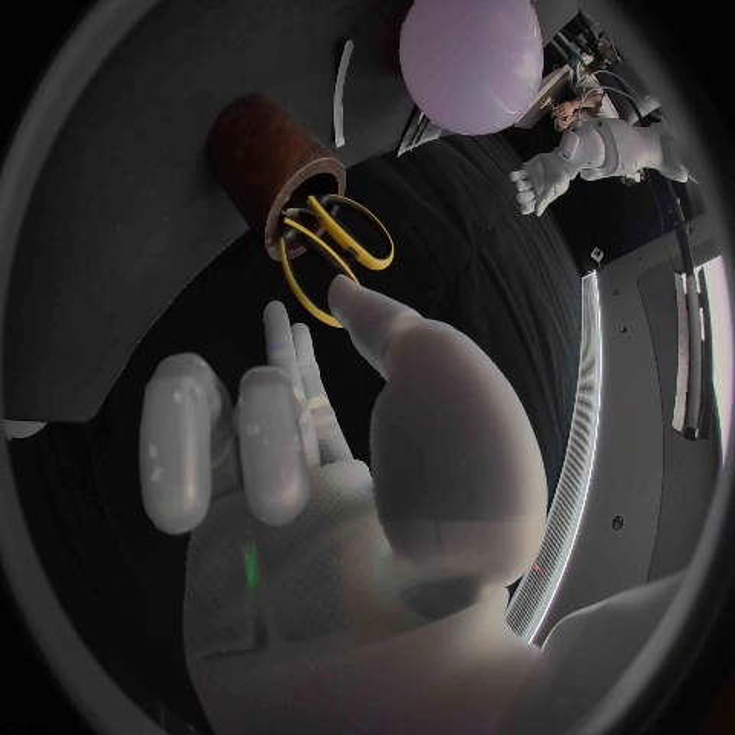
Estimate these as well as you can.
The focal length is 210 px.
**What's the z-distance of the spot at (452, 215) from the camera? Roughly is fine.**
79 centimeters

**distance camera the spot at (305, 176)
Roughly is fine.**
11 centimeters

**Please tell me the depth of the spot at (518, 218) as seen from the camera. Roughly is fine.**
103 centimeters

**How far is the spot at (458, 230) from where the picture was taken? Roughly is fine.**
79 centimeters

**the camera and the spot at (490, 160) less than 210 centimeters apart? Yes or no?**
yes

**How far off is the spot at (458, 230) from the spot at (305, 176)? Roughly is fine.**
91 centimeters

